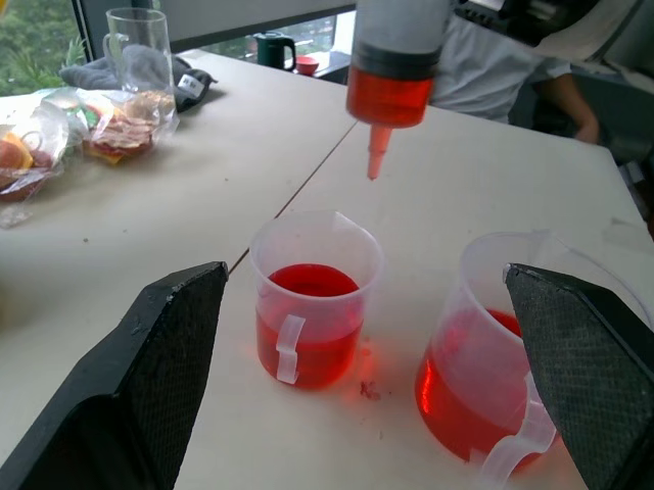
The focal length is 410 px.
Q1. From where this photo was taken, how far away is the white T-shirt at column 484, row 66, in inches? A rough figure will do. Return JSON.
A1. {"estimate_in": 37}

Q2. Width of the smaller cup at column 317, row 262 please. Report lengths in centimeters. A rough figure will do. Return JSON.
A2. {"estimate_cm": 6}

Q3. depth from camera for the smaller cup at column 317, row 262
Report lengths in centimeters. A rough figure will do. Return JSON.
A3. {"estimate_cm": 27}

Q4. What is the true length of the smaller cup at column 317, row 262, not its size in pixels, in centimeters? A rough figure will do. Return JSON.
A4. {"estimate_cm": 11}

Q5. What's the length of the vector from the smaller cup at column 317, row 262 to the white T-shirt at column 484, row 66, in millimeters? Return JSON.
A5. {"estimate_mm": 880}

